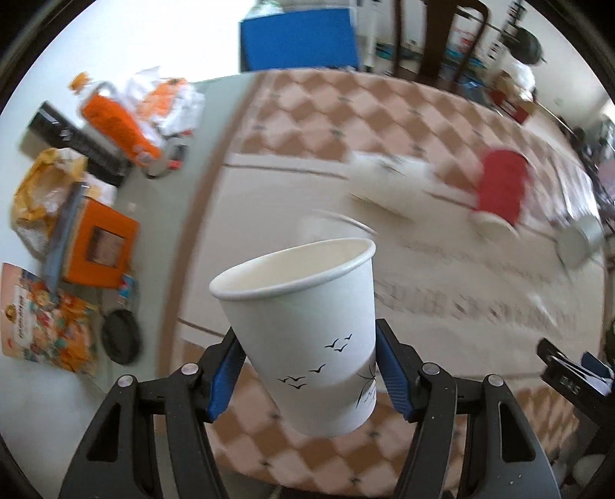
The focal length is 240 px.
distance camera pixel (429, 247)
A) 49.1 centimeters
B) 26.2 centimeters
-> B) 26.2 centimeters
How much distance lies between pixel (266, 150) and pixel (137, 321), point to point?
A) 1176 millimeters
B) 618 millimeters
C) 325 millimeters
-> C) 325 millimeters
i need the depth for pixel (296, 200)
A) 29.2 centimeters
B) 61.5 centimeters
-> A) 29.2 centimeters
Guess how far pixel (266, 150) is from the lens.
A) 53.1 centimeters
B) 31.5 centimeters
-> B) 31.5 centimeters
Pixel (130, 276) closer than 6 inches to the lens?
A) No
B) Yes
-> A) No
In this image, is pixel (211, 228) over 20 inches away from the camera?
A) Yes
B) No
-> B) No
